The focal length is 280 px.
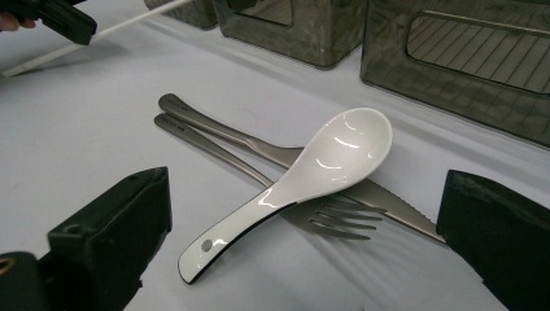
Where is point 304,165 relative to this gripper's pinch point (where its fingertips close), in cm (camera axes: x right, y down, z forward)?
(0.8, -0.1, 4.6)

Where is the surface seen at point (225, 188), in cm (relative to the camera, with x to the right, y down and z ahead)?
(-3.1, 2.0, 17.4)

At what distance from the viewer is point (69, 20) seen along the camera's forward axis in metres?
0.277

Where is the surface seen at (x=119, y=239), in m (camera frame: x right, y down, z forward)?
(-0.034, 0.018, 0.061)

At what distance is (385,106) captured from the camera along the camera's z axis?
201 millimetres

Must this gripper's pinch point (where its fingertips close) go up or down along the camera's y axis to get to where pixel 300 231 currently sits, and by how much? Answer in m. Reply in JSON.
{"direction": "down", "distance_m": 0.033}

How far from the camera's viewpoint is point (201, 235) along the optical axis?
0.493 ft

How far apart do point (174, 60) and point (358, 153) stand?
229 mm

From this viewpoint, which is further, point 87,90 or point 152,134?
point 87,90

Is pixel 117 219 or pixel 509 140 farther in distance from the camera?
pixel 509 140

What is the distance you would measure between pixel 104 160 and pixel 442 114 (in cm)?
24.3

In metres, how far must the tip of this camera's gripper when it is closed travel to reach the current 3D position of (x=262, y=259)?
0.056

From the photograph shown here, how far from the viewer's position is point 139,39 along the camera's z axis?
34.4cm

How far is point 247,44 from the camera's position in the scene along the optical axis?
0.956 ft

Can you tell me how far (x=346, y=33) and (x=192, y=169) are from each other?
0.165m

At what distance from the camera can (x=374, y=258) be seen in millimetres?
133

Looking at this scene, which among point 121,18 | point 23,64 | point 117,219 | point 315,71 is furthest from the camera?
point 121,18

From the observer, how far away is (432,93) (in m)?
0.188

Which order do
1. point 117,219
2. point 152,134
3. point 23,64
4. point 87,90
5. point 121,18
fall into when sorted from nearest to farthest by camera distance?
1. point 117,219
2. point 152,134
3. point 87,90
4. point 23,64
5. point 121,18

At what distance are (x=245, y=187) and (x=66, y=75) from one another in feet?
0.904

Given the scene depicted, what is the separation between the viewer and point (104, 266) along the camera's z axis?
5.7 centimetres

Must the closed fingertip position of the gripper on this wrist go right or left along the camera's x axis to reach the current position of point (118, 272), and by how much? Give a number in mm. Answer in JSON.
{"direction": "left", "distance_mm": 43}

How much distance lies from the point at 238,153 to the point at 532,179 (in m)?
0.168

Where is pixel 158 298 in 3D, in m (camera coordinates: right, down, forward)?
(-0.056, 0.070, 0.136)

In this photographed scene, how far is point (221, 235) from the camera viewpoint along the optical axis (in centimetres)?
14.5

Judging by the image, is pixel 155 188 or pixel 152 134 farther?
pixel 152 134

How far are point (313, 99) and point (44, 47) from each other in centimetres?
38.1
